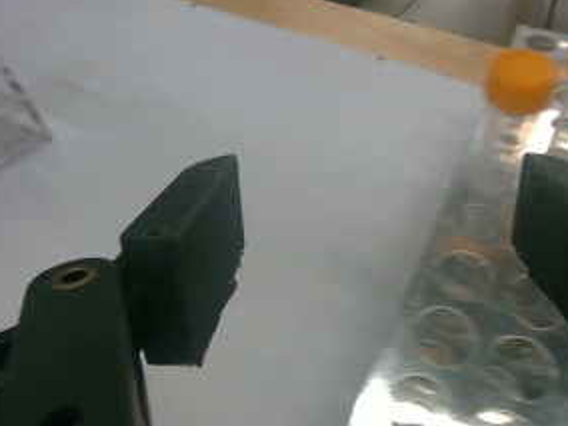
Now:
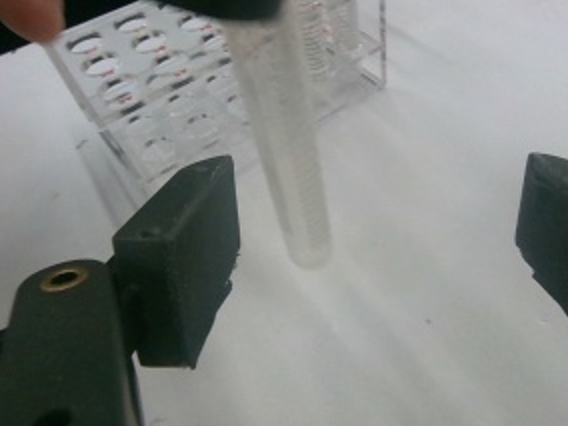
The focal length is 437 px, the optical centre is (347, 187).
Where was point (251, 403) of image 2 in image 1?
out of view
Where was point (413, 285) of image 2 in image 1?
hidden
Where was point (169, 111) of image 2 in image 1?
out of view
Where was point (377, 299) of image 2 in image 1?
hidden
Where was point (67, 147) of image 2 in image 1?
out of view
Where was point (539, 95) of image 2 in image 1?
[191, 121]
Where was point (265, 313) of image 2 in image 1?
out of view
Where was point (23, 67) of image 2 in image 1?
out of view
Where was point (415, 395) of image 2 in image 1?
hidden
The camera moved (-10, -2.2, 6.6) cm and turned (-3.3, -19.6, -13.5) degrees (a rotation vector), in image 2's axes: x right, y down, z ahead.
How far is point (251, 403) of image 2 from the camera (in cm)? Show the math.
Same point in image 1: out of view, so can't triangulate
Depth by eye ≈ 16.6 cm
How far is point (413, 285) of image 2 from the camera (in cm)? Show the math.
Same point in image 1: hidden, so can't triangulate
Depth by eye ≈ 19.0 cm
